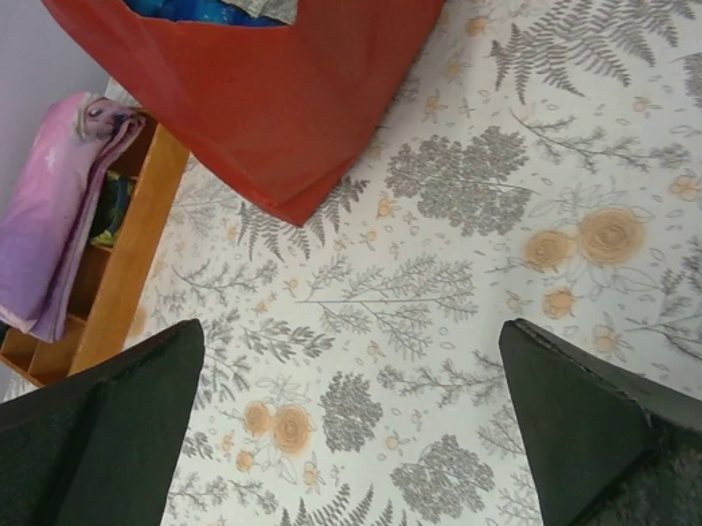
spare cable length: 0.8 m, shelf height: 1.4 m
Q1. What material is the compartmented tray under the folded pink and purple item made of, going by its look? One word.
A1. Wood

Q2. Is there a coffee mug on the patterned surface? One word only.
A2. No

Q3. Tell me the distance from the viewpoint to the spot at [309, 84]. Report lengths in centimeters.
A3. About 35.3 cm.

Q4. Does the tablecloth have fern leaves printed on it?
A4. Yes, there are grey fern leaves printed on it.

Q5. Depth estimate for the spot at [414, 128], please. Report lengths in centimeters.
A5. About 45.5 cm.

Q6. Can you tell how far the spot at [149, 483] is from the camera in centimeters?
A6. About 11.1 cm.

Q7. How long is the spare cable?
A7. The spare cable is 0.8 m long.

